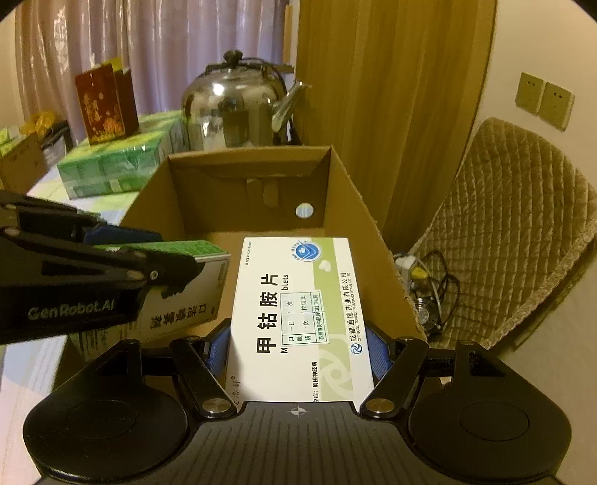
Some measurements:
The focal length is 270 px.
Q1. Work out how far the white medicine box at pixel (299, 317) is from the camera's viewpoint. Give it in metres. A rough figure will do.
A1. About 0.13 m.

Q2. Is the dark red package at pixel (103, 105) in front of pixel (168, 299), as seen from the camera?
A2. No.

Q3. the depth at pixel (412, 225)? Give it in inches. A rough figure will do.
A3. About 34 in.

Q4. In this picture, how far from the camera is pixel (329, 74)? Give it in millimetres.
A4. About 537 mm.

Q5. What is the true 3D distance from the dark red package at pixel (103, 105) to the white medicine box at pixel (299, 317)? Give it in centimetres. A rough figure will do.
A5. About 57 cm.

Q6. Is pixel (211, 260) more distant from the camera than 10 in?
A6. No.

